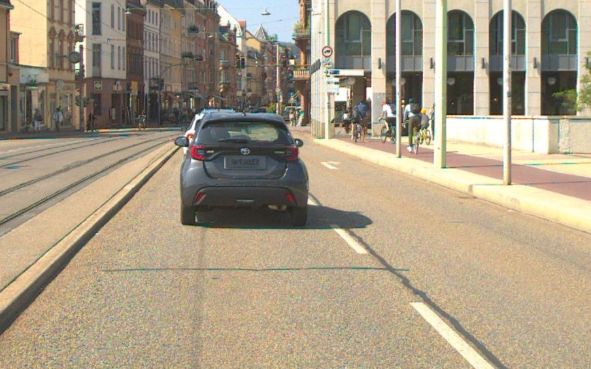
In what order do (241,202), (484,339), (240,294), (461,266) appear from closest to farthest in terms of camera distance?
(484,339), (240,294), (461,266), (241,202)

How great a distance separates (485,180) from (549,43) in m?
39.9

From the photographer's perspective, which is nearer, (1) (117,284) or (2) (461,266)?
(1) (117,284)

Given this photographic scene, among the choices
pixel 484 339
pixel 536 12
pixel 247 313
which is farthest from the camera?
pixel 536 12

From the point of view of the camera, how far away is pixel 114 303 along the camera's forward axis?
850 centimetres

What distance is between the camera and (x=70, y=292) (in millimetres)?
9028

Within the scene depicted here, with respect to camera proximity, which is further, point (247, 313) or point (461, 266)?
point (461, 266)

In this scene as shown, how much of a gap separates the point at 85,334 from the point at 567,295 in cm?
420

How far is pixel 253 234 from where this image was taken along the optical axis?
13439 mm

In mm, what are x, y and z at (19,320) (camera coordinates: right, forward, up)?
(-2040, 7775, -956)

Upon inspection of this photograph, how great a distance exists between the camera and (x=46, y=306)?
8.29 meters

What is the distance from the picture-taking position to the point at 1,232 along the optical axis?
12729 millimetres

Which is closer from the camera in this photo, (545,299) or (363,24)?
(545,299)

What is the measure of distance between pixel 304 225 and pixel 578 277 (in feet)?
15.0

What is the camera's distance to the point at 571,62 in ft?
195

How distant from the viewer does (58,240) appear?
464 inches

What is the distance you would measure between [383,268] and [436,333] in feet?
9.87

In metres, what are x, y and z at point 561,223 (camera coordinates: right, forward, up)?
(3.80, 15.41, -0.52)

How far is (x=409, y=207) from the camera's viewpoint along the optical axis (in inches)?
703

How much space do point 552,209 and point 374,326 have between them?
29.7 feet

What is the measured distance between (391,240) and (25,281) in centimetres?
530

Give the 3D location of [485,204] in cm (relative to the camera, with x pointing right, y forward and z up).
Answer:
(327, 1851, -33)

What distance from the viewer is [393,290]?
9.24m
